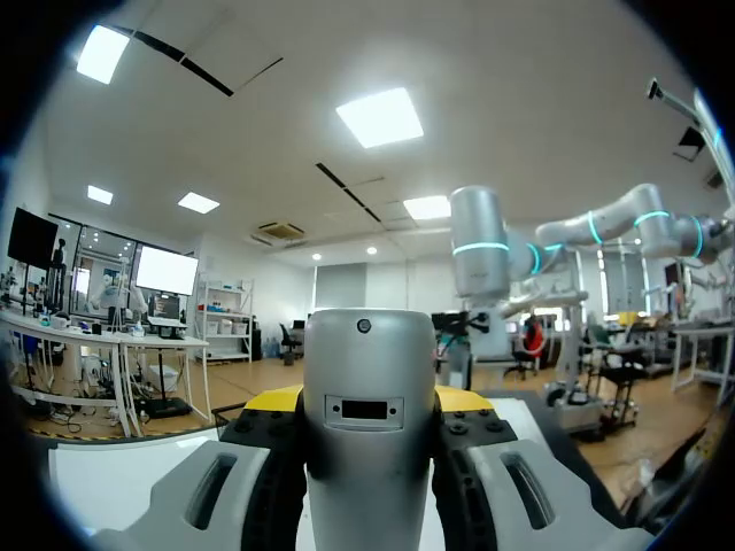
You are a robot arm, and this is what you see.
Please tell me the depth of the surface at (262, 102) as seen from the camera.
1.46 meters.

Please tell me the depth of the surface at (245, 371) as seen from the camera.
3.60 meters.

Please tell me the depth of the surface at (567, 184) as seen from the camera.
2.18 meters.

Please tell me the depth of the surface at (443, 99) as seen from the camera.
1.48 meters.

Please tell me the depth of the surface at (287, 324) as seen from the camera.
5.94 meters.

